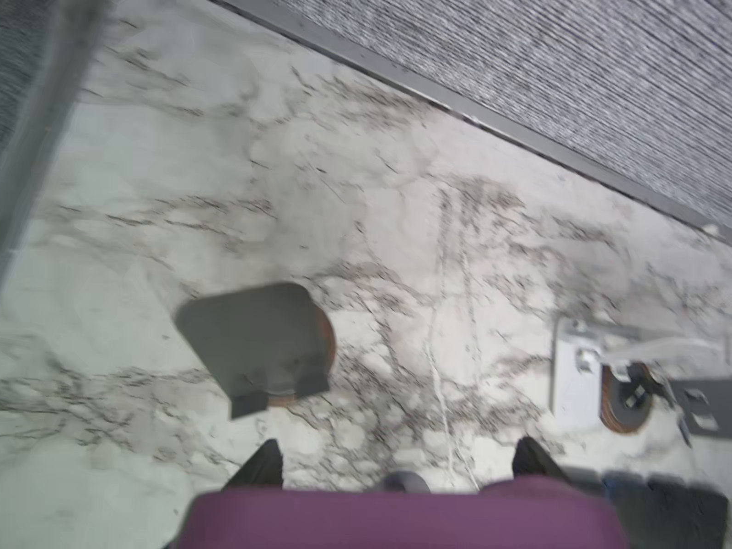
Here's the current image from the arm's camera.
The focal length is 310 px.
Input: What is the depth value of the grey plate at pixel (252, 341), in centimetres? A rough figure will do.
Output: 18 centimetres
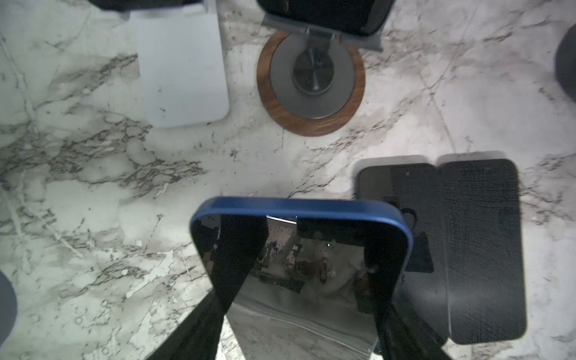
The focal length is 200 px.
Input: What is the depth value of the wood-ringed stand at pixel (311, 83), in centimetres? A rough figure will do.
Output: 16 centimetres
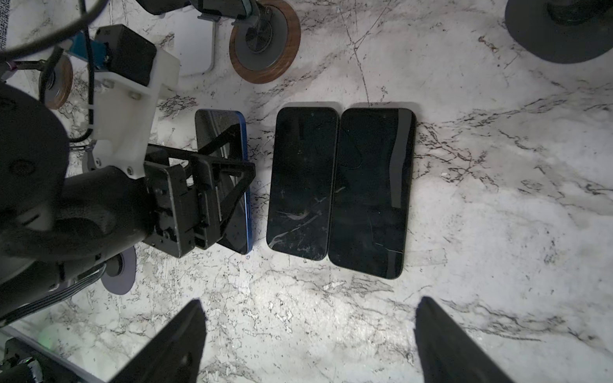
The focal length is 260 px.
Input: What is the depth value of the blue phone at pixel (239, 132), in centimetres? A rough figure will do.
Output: 29 centimetres
